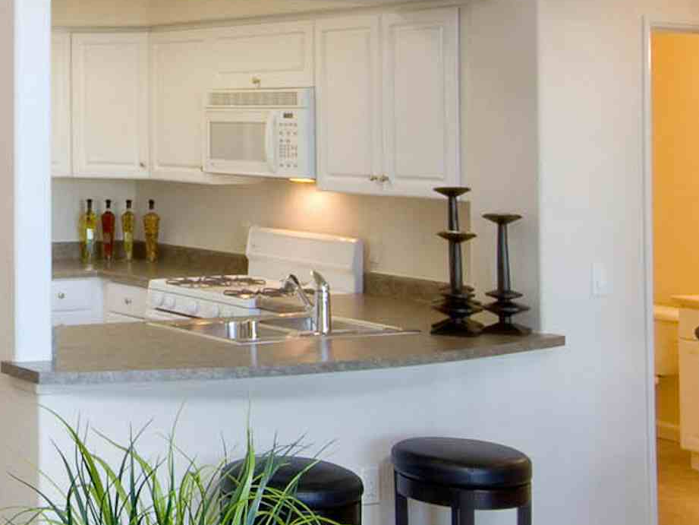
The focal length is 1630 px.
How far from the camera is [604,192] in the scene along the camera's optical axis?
5309 millimetres

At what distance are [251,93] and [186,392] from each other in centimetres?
203

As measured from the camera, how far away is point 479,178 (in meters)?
5.32

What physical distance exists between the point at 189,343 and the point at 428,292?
144cm

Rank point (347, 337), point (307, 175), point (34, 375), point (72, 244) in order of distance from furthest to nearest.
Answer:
point (72, 244)
point (307, 175)
point (347, 337)
point (34, 375)

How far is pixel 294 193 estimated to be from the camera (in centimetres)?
661

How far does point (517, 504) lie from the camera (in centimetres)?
439

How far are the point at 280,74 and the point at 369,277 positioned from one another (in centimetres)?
83

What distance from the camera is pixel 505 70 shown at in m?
5.21

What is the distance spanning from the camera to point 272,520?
6.29ft

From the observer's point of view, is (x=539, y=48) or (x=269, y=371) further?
(x=539, y=48)

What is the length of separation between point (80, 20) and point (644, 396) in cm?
274

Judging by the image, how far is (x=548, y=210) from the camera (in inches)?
203

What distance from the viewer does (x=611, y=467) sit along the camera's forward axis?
5.38m

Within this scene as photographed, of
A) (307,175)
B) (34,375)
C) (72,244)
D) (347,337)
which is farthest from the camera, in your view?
(72,244)

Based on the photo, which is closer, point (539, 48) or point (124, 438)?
point (124, 438)

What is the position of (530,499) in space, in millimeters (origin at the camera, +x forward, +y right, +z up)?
(4730, 482, -657)

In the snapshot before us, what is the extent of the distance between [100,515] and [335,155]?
13.2ft

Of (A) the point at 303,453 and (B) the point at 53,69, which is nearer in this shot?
(A) the point at 303,453

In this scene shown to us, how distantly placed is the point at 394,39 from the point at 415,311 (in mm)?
931

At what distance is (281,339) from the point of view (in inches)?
191

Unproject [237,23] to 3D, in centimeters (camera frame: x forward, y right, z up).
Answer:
(626, -43, 91)

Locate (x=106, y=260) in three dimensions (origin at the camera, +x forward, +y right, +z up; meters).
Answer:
(7.29, -1.09, 0.01)
